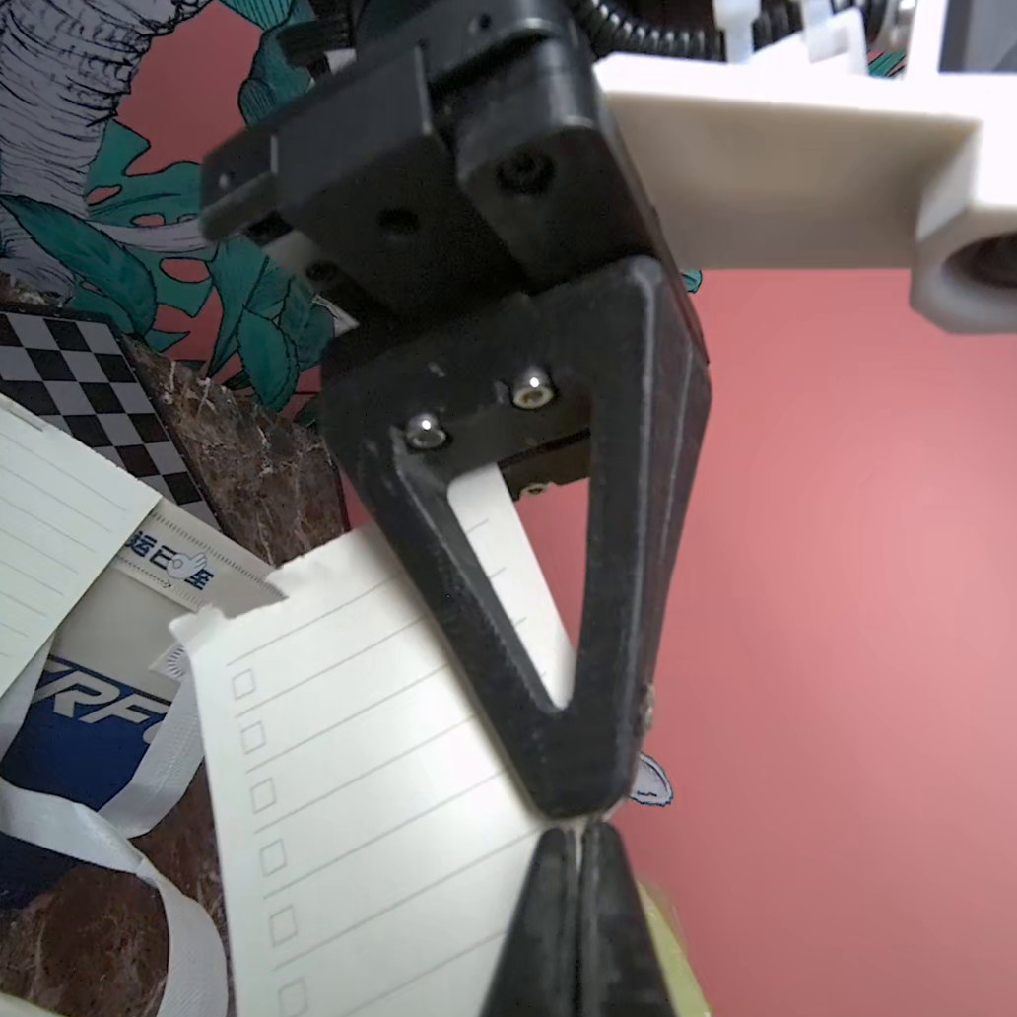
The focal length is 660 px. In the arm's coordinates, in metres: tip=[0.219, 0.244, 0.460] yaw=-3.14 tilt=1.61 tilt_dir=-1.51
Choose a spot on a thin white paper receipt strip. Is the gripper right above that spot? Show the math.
Thin white paper receipt strip: pixel (374, 818)
Where the gripper would land: (399, 940)
Gap right in the image ≈ -0.011 m
Gap up in the image ≈ 0.014 m
Image right, in the arm's axes = (cos(yaw), sin(yaw)) = (cos(-3.14), sin(-3.14)) = (-1.000, -0.002)
Image up, in the arm's axes = (-sin(yaw), cos(yaw)) = (0.002, -1.000)
Move = gap right × image right + gap up × image up = -0.011 × (-1.000, -0.002) + 0.014 × (0.002, -1.000) = (0.011, -0.014) m
Target = tip + move = (0.219, 0.244) + (0.011, -0.014) = (0.230, 0.230) m
Distance to move = √(0.011² + (-0.014)²) = 0.018 m
Lined up (within 0.02 m)? 0.018 < 0.02, so yes
